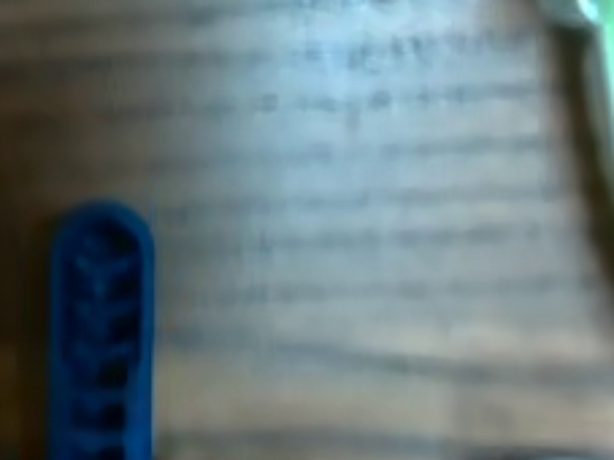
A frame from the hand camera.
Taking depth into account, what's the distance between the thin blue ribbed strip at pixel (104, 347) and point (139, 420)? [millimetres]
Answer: 8
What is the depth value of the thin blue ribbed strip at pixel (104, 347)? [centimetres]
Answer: 8.9
